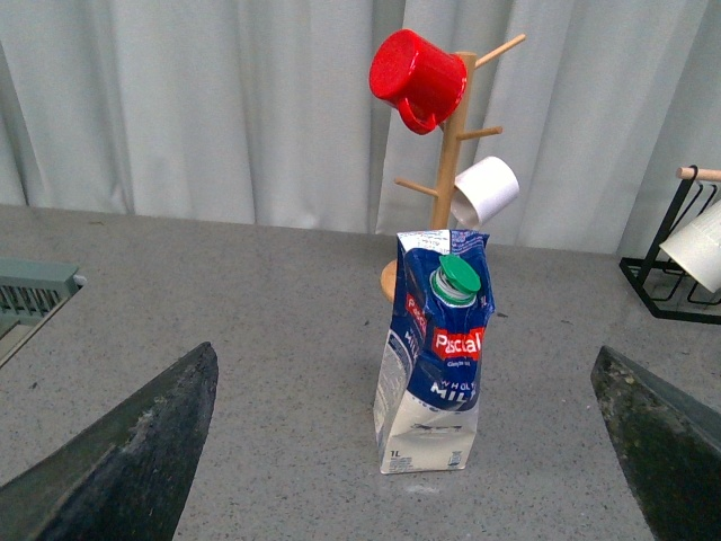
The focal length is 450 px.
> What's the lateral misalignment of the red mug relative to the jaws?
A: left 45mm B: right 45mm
B
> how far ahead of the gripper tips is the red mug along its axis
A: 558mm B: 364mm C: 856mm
B
